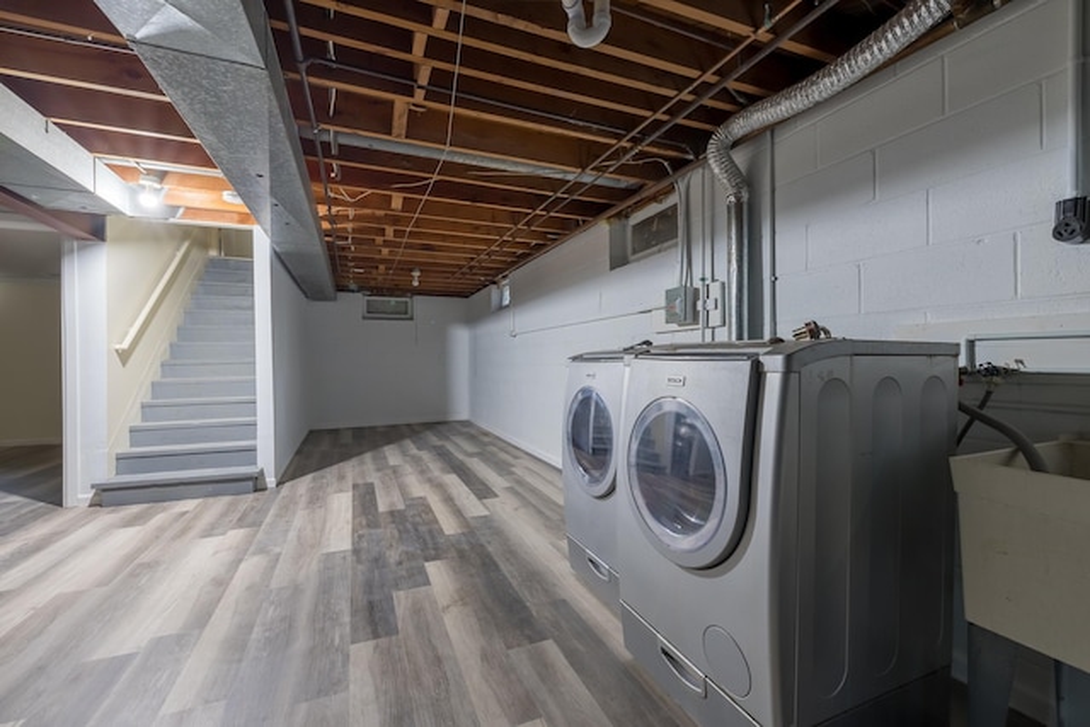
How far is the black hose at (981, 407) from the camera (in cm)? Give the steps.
Opposite edges: (992, 388), (956, 444)
Physical span ≈ 20.9 cm
Span in pixels = sqrt((992 - 956)^2 + (444 - 388)^2) = 67 px
Focal length ≈ 430 px
Depth = focal length * physical span / span in pixels = 430 * 20.9 / 67 = 134.1 cm
